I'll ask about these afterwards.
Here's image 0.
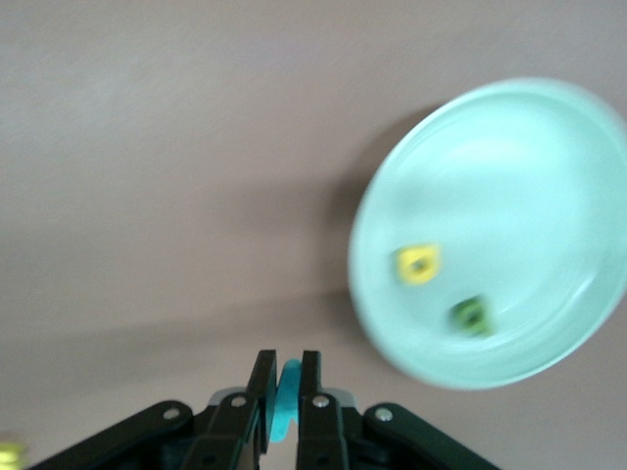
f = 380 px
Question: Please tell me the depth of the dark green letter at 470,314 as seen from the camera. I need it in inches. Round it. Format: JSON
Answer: {"estimate_in": 11}

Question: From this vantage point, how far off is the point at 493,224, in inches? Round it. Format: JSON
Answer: {"estimate_in": 10}

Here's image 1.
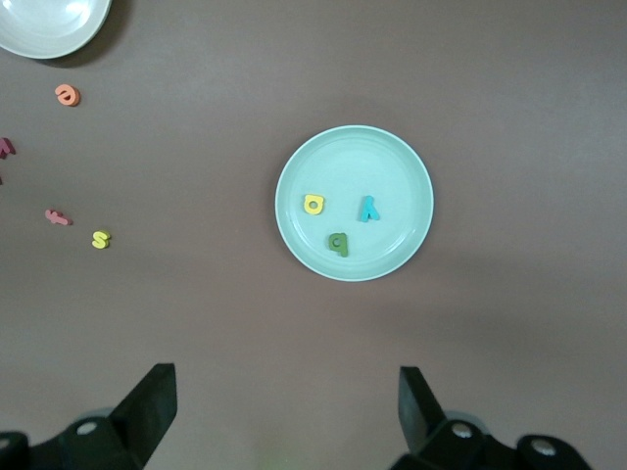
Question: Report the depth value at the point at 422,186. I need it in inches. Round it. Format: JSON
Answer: {"estimate_in": 19}

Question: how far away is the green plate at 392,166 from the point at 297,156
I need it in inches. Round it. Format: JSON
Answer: {"estimate_in": 5}

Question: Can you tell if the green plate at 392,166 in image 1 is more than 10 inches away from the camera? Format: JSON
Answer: {"estimate": true}

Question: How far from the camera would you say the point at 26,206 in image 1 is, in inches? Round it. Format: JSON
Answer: {"estimate_in": 21}

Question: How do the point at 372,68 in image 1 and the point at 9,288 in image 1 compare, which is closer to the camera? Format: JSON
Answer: {"estimate": "point at 372,68 in image 1"}

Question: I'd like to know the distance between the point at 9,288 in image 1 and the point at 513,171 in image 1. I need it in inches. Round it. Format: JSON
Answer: {"estimate_in": 29}

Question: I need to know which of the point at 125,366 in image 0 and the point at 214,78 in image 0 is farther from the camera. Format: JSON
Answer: {"estimate": "point at 125,366 in image 0"}

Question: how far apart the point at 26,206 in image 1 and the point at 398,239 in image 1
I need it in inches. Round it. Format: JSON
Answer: {"estimate_in": 21}

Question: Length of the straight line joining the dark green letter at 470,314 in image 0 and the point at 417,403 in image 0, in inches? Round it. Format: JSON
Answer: {"estimate_in": 3}

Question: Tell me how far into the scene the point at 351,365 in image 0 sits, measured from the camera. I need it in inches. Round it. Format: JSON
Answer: {"estimate_in": 11}

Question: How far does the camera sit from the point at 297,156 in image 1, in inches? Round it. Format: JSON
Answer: {"estimate_in": 18}

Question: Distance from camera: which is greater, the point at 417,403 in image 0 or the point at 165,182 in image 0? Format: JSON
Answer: {"estimate": "point at 417,403 in image 0"}

